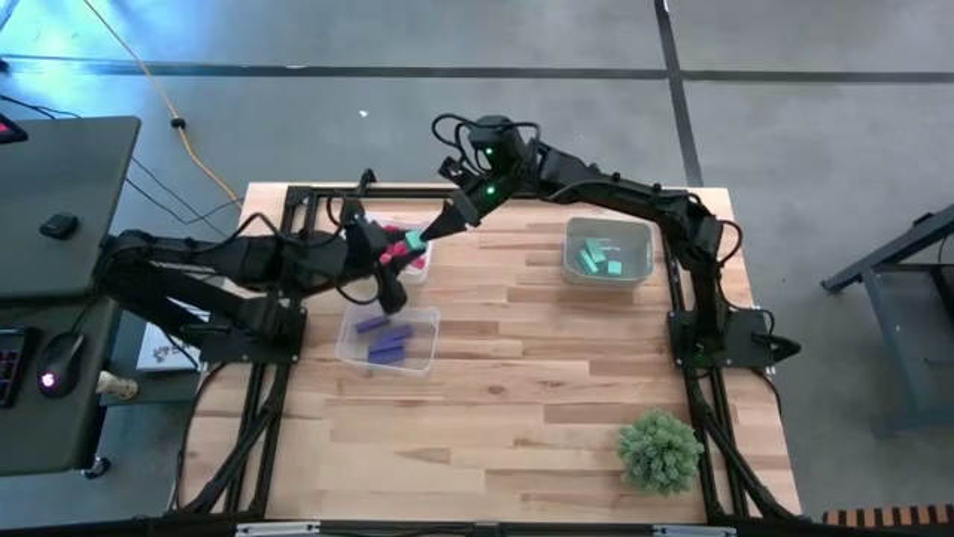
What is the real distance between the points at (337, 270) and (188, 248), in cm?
20.4
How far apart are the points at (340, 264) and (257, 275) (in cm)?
11.2
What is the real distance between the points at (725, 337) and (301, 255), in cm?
80.6
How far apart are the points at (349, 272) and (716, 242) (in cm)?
54.8
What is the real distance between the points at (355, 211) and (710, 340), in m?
0.700
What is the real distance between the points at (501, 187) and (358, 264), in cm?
25.5
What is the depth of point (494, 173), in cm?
76.4
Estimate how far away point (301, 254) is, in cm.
60.0
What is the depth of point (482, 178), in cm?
76.8
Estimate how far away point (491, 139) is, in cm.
69.9
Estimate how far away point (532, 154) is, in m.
0.732
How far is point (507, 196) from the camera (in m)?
0.771
